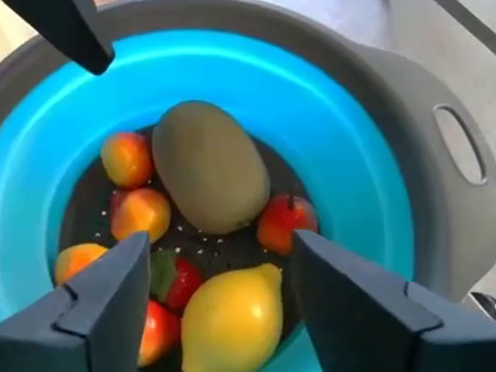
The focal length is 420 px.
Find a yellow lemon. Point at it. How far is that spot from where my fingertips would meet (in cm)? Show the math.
Where the fingertips would meet: pixel (228, 243), depth ≈ 10.9 cm
Yellow lemon: pixel (233, 315), depth ≈ 17.6 cm
Ahead = object depth - fingertip depth = 17.6 - 10.9 = 6.7 cm
Right of the fingertips ≈ 0.9 cm
Down from the fingertips ≈ 4.2 cm
Distance = sqrt(ahead^2 + right^2 + down^2) = sqrt(6.7^2 + 0.9^2 + 4.2^2) = 8.0 cm
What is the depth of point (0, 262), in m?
0.174
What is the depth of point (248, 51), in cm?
20.4
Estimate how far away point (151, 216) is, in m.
0.214
